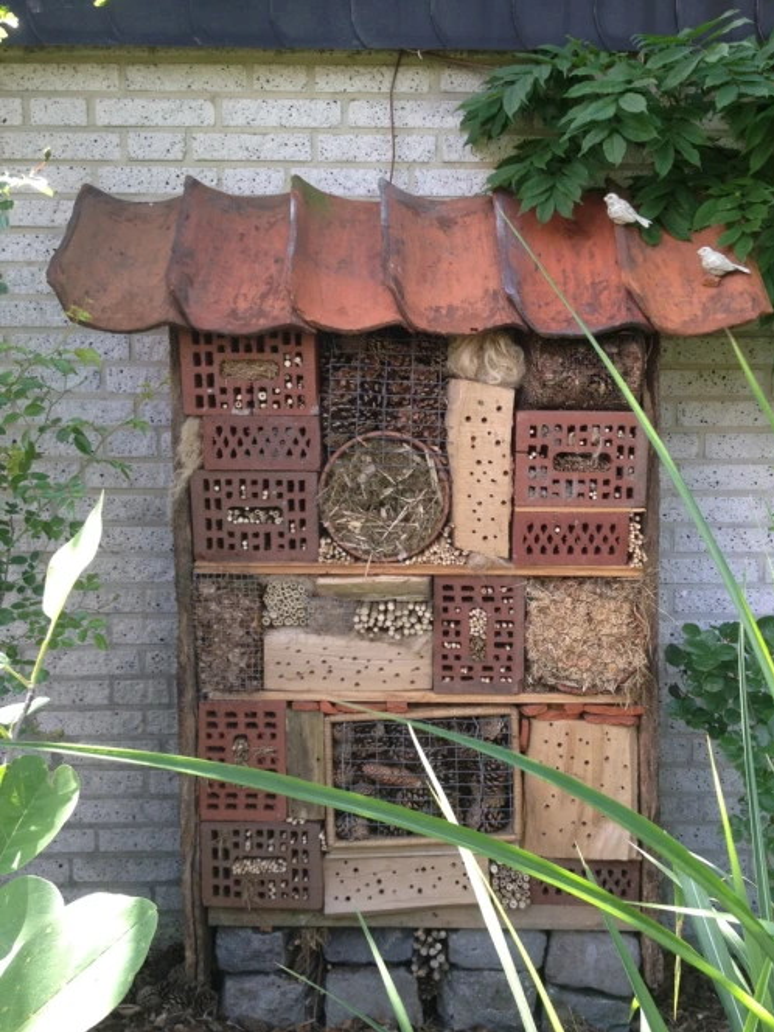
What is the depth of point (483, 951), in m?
2.81
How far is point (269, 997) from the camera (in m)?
2.80
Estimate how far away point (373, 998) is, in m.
2.80
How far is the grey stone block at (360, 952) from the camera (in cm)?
281.8
